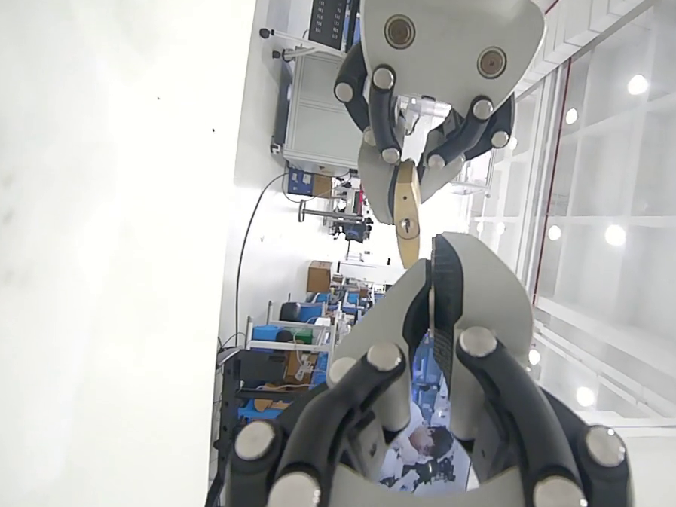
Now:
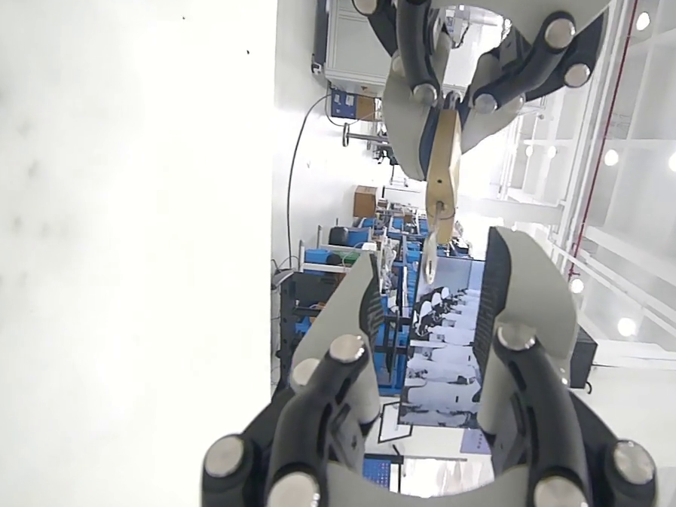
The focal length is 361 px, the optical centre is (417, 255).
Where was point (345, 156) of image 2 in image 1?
[300, 231]
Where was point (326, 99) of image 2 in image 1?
[284, 177]
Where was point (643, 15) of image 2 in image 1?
[572, 111]
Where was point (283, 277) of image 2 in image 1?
[228, 355]
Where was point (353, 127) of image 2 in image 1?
[310, 204]
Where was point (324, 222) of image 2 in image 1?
[275, 297]
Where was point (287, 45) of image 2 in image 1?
[250, 126]
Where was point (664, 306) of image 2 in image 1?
[617, 373]
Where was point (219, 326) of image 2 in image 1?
[163, 389]
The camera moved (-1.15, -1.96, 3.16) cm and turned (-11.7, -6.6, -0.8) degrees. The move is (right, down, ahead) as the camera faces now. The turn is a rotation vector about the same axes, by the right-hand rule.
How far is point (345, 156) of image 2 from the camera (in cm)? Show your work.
In image 1: (300, 231)
Lens distortion: small
Without the rotation = (300, 231) rotated by (11.7, 6.6, 0.8) degrees = (342, 155)
Shift in x = 342 − 345 = -3 px, too small to triangulate
Depth ≈ 496.4 cm
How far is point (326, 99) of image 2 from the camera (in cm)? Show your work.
In image 1: (284, 177)
Lens distortion: small
Without the rotation = (284, 177) rotated by (11.7, 6.6, 0.8) degrees = (324, 98)
Shift in x = 324 − 326 = -2 px, too small to triangulate
Depth ≈ 358.1 cm
